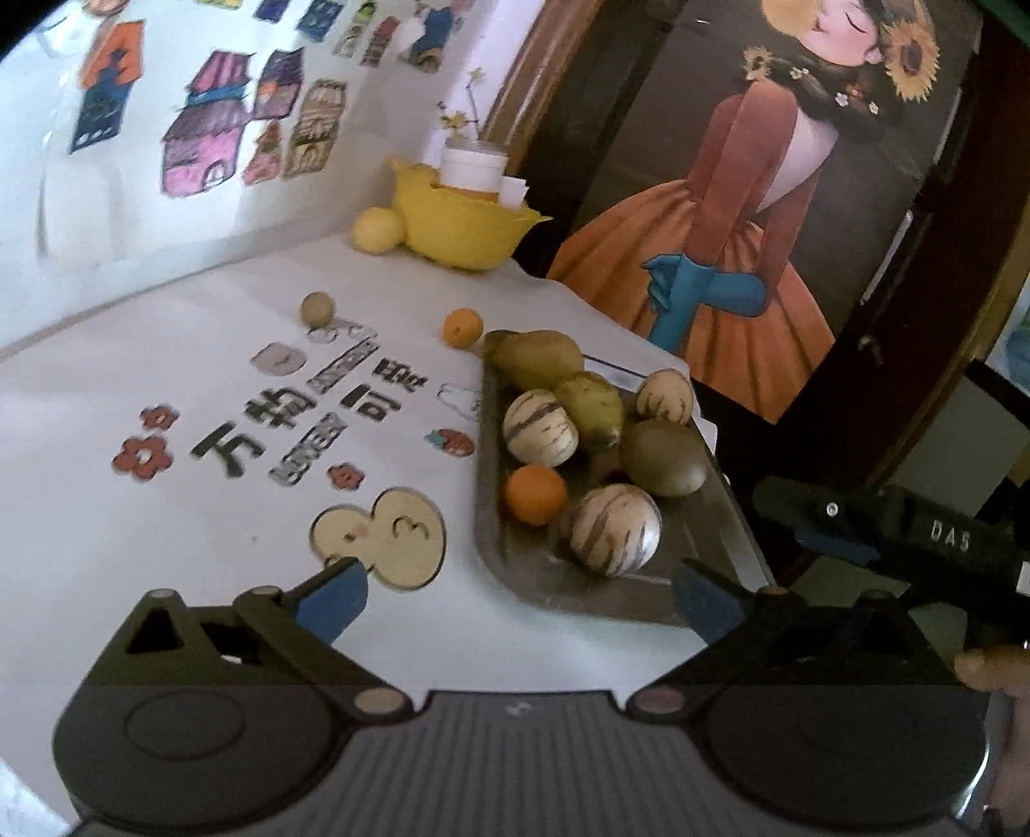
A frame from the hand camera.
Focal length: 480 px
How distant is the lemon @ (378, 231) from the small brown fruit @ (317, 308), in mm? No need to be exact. 219 millimeters
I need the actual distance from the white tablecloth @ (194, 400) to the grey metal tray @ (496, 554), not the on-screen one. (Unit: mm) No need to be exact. 186 millimeters
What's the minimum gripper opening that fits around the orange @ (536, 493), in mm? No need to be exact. 35 millimeters
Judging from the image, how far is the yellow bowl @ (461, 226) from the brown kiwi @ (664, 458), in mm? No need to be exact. 370 millimeters
